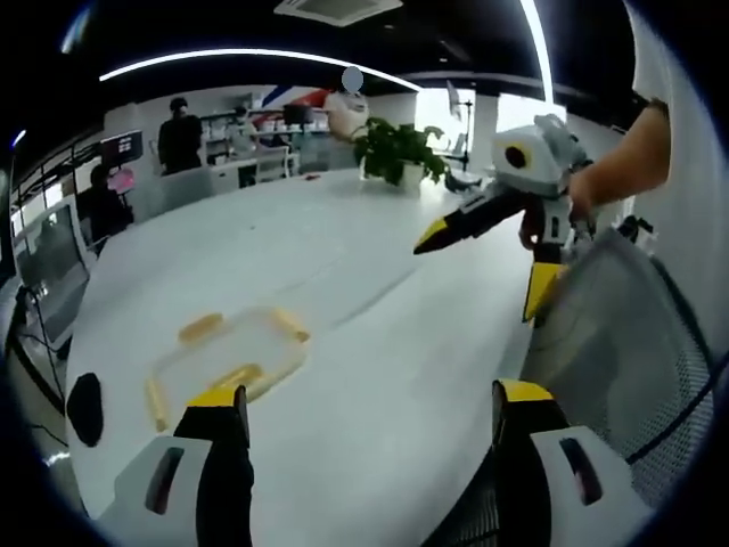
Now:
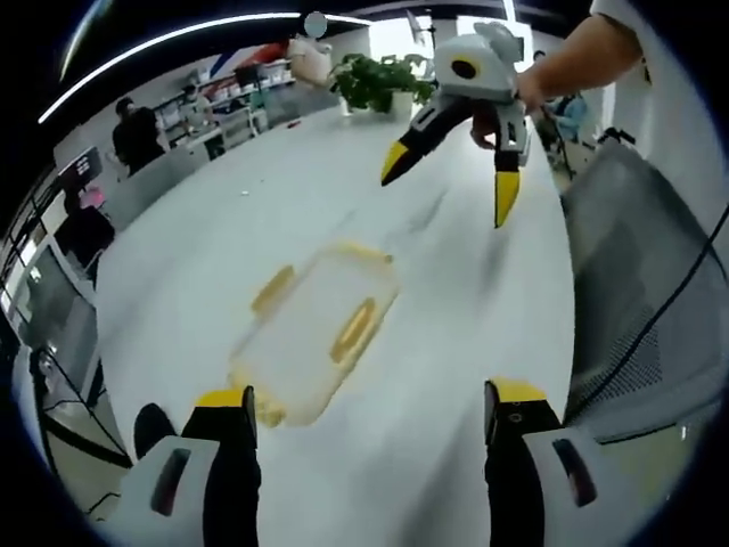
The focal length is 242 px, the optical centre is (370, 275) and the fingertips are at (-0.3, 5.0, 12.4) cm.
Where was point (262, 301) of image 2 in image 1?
[191, 334]
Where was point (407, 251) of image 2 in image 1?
[330, 330]
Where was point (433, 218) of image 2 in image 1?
[376, 302]
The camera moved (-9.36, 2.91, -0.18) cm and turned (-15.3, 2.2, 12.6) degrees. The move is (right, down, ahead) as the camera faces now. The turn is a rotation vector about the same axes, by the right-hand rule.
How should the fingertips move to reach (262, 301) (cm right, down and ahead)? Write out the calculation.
In image 1: (191, 334)
Lens distortion: too large to triangulate
Depth ≈ 21.2 cm
Right of the camera ≈ -10.2 cm
Down from the camera ≈ 2.5 cm
Offset = (right, down, depth) - fingertips = (-10.2, 2.5, 21.2) - (-0.3, 5.0, 12.4) = (-9.9, -2.5, 8.8) cm
Would the fingertips close on that exact spot? no
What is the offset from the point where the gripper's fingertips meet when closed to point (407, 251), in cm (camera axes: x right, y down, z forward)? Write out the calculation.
In image 1: (330, 330)
Lens distortion: small
Corrected for the turn = (330, 330) rotated by (15.3, -2.2, -12.6) degrees = (327, 273)
Parallax in x = 327 - 407 = -80 px
Pixels from centre = 327 - 370 = -43 px
Depth = (focal length · move right - pixels from centre · move ahead) / parallax = (242 · (-9.36) - (-43) · (-0.18)) / (-80) = (-2265.12 - 7.74) / (-80) = -2272.86 / (-80) = 28.4 cm
Right of the camera = (x - centre x) · depth / focal length = (407 - 370) · 28.4 / 242 = 4.3 cm
Down from the camera = (y - centre y) · depth / focal length = (251 - 275) · 28.4 / 242 = -2.8 cm
Offset = (right, down, depth) - fingertips = (4.3, -2.8, 28.4) - (-0.3, 5.0, 12.4) = (4.6, -7.8, 16.0) cm
Would the fingertips close on that exact spot? no
